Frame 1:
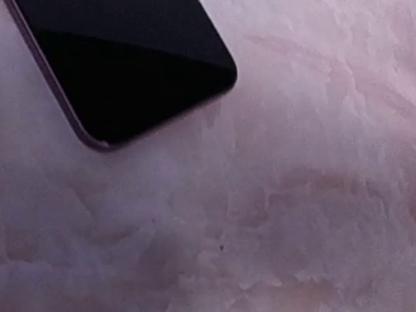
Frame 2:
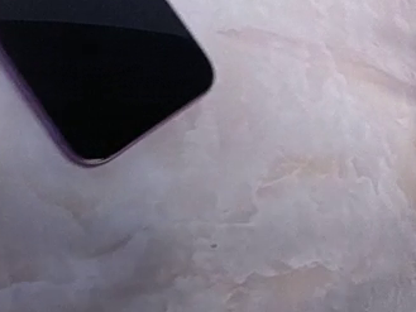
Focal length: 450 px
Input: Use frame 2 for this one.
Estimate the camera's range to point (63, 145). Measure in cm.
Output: 14.6 cm
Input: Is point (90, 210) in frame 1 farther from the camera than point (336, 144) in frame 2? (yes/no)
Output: no
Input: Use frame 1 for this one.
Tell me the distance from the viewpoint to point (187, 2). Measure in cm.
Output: 17.4 cm
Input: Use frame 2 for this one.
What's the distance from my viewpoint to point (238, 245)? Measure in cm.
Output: 17.6 cm
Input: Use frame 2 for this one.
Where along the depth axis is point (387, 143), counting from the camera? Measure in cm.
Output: 23.8 cm
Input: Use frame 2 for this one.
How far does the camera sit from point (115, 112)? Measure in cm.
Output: 15.6 cm
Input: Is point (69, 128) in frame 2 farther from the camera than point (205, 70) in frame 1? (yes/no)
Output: no
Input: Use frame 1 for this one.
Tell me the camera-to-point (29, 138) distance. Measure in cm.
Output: 13.9 cm
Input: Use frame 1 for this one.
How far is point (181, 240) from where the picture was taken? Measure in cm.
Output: 15.7 cm
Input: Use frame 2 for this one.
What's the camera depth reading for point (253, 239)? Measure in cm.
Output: 18.0 cm
